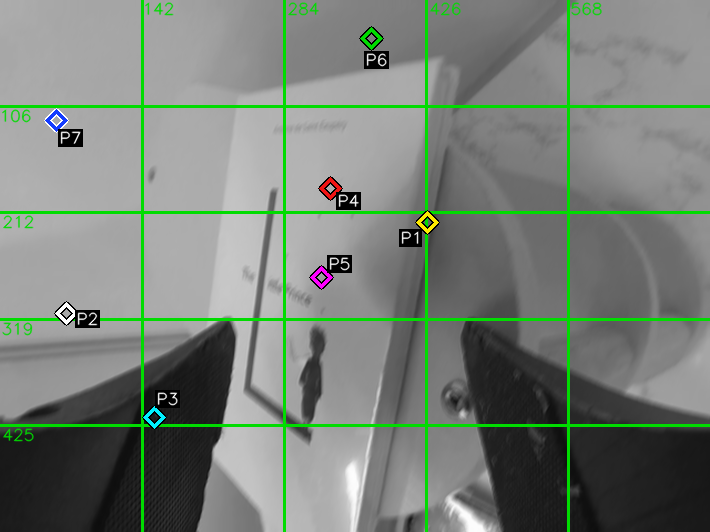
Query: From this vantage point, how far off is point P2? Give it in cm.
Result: Roughly 79.9cm.
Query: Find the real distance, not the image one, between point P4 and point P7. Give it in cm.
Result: Straight line: 40.8cm.
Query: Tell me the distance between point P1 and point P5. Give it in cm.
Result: Around 5.5cm, point to point.
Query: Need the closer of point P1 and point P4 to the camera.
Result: Point P1 is in front.
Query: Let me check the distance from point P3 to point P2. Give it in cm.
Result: Close to 86.8cm.
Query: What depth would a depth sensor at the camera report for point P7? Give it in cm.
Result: Estimated at 44.3cm.
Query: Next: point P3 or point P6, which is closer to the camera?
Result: Point P3 is nearer.
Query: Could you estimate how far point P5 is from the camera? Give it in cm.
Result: Estimated at 19.1cm.
